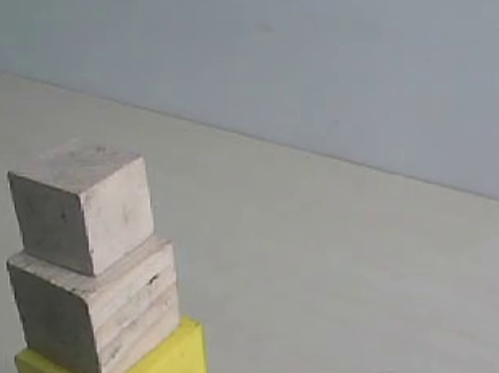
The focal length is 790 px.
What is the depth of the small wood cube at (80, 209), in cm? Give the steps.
Physical span ≈ 5.3 cm
Opposite edges: (18, 224), (149, 194)
Span in the image = √((149 - 18)² + (224 - 194)²) = 134 px
Distance = focal length · physical span / span in the image = 790 · 5.3 / 134 = 31.2 cm
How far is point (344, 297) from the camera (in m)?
0.623
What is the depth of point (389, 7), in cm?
70.7
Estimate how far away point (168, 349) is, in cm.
36.6
